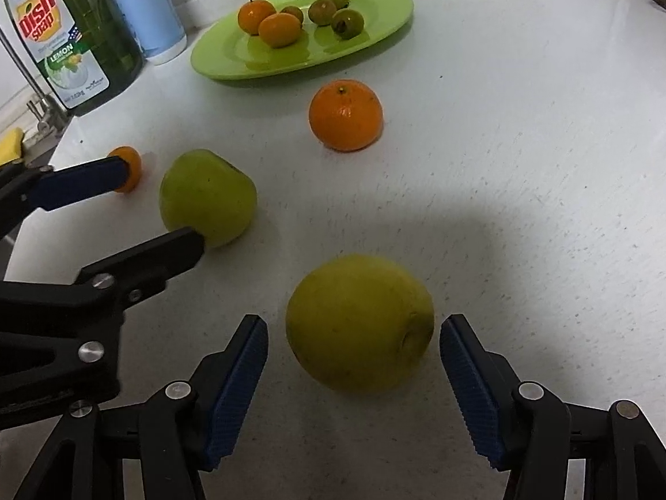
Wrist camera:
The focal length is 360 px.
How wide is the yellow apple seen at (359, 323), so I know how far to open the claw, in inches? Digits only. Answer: 1.9
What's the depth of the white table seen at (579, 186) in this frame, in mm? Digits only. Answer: 169
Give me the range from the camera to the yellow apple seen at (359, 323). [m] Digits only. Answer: 0.104
